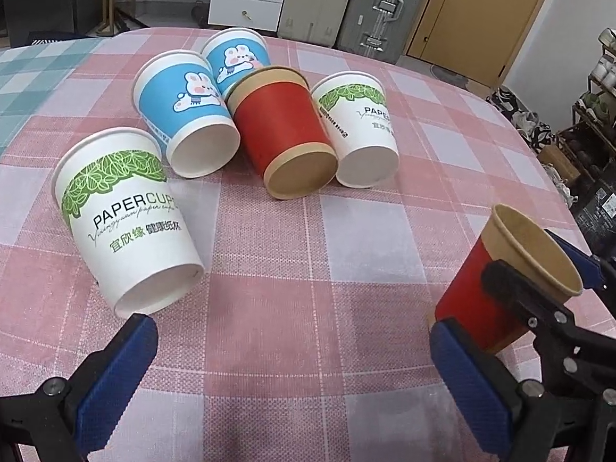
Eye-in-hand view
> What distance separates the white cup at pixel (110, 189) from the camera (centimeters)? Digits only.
14.2
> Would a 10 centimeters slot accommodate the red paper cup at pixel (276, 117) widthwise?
yes
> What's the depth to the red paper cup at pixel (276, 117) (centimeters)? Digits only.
22.2
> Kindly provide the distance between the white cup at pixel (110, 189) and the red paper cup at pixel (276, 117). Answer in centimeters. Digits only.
12.5
